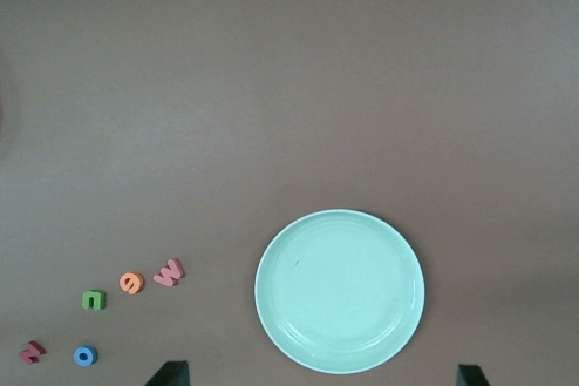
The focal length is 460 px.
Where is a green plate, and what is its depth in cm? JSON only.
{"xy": [340, 290], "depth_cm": 54.9}
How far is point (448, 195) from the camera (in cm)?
53.5
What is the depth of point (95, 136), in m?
0.543
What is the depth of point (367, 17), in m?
0.515
